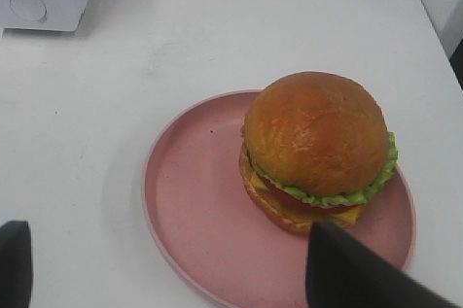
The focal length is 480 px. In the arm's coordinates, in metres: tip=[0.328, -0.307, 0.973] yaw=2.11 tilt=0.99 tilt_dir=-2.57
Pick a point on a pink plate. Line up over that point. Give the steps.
Pink plate: at (195, 206)
Going straight down, the gripper lands: below the image
Offset right in the image ~ 0.015 m
Offset up in the image ~ 0.134 m
Image right, in the arm's axes = (cos(yaw), sin(yaw)) = (cos(2.11), sin(2.11)) = (-0.513, 0.858)
Image up, in the arm's axes = (-sin(yaw), cos(yaw)) = (-0.858, -0.513)
Move = offset right * image right + offset up * image up = 0.015 * (-0.513, 0.858) + 0.134 * (-0.858, -0.513) = (-0.123, -0.056) m
Target = tip + move = (0.328, -0.307) + (-0.123, -0.056) = (0.205, -0.363) m
Distance to move = sqrt((-0.123)**2 + (-0.056)**2) = 0.135 m
Lined up to begin with (within 0.02 m)? 0.135 >= 0.02, so no
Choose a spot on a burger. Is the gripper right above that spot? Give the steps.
Burger: at (316, 152)
Going straight down, the gripper lands: below the image
Offset right in the image ~ 0.092 m
Offset up in the image ~ 0.126 m
Image right, in the arm's axes = (cos(yaw), sin(yaw)) = (cos(2.11), sin(2.11)) = (-0.513, 0.858)
Image up, in the arm's axes = (-sin(yaw), cos(yaw)) = (-0.858, -0.513)
Move = offset right * image right + offset up * image up = 0.092 * (-0.513, 0.858) + 0.126 * (-0.858, -0.513) = (-0.155, 0.014) m
Target = tip + move = (0.328, -0.307) + (-0.155, 0.014) = (0.173, -0.293) m
Distance to move = sqrt((-0.155)**2 + 0.014**2) = 0.156 m
Lined up (within 0.02 m)? 0.156 >= 0.02, so no
